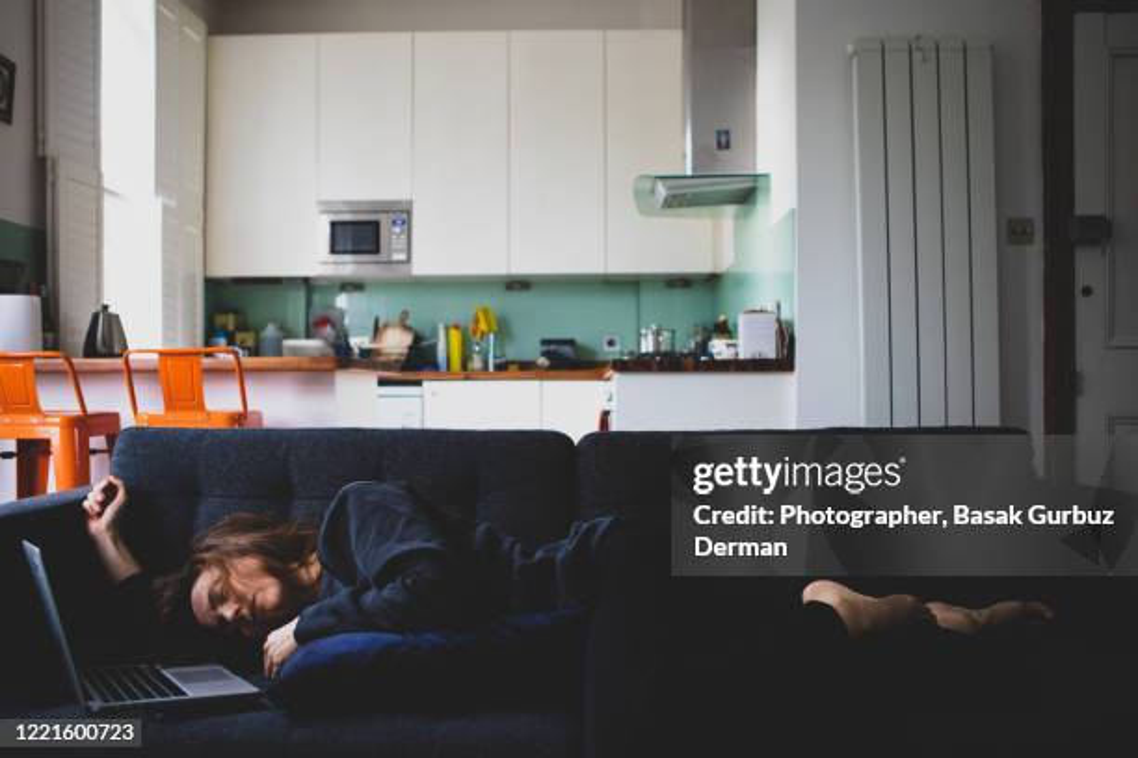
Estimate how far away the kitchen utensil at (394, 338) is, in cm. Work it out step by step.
Opposite edges: (402, 310), (402, 361)
Physical size ≈ 31.8 cm
Size in the image = 361 - 310 = 51 px
Focal length ≈ 970 px
Depth = focal length * physical size / size in the image = 970 * 31.8 / 51 = 604.8 cm
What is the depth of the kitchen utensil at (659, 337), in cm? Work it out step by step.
Opposite edges: (639, 339), (675, 339)
Physical size ≈ 21.6 cm
Size in the image = 675 - 639 = 36 px
Depth = focal length * physical size / size in the image = 970 * 21.6 / 36 = 582.0 cm
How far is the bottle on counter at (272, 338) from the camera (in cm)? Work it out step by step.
Opposite edges: (271, 321), (271, 356)
Physical size ≈ 21.9 cm
Size in the image = 356 - 321 = 35 px
Depth = focal length * physical size / size in the image = 970 * 21.9 / 35 = 606.9 cm
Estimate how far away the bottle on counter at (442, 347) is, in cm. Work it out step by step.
Opposite edges: (442, 322), (442, 371)
Physical size ≈ 30.1 cm
Size in the image = 371 - 322 = 49 px
Depth = focal length * physical size / size in the image = 970 * 30.1 / 49 = 595.9 cm
